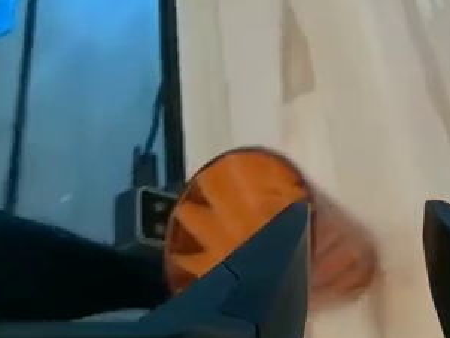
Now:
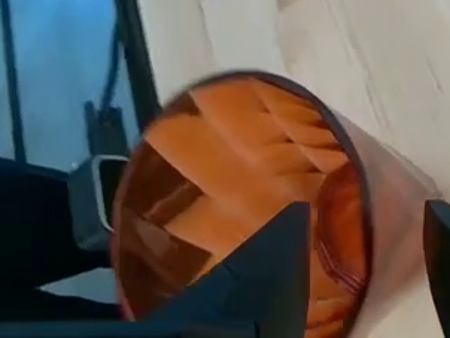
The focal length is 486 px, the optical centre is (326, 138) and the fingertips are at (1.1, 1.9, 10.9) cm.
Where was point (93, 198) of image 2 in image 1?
[133, 216]
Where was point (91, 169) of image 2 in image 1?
[135, 195]
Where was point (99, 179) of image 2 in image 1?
[140, 203]
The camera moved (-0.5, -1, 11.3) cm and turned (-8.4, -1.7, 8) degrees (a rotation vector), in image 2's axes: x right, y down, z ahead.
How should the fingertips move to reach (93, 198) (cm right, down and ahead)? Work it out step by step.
In image 1: (133, 216)
Lens distortion: small
Without the rotation = (133, 216) rotated by (8.4, 1.7, -8) degrees = (160, 168)
Parallax in x = 160 - 93 = 67 px
Pixels from centre = 160 - 326 = -166 px
Depth = (focal length * move right - pixels from centre * move ahead) / parallax = (486 * (-0.5) - (-166) * 11.3) / 67 = (-243 - (-1875.8)) / 67 = 1632.8 / 67 = 24.4 cm
Right of the camera ~ -11.9 cm
Down from the camera ~ 3.1 cm
From the fingertips = (right, down, depth) - fingertips = (-11.9, 3.1, 24.4) - (1.1, 1.9, 10.9) = (-13.0, 1.2, 13.5) cm
Between the fingers? no
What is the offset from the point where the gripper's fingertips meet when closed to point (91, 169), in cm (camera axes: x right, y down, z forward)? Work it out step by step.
In image 1: (135, 195)
Lens distortion: small
Without the rotation = (135, 195) rotated by (8.4, 1.7, -8) degrees = (158, 148)
Parallax in x = 158 - 91 = 67 px
Pixels from centre = 158 - 326 = -168 px
Depth = (focal length * move right - pixels from centre * move ahead) / parallax = (486 * (-0.5) - (-168) * 11.3) / 67 = (-243 - (-1898.4)) / 67 = 1655.4 / 67 = 24.7 cm
Right of the camera = (x - centre x) * depth / focal length = (91 - 326) * 24.7 / 486 = -11.9 cm
Down from the camera = (y - centre y) * depth / focal length = (169 - 138) * 24.7 / 486 = 1.6 cm
From the fingertips = (right, down, depth) - fingertips = (-11.9, 1.6, 24.7) - (1.1, 1.9, 10.9) = (-13.0, -0.3, 13.8) cm
Between the fingers? no
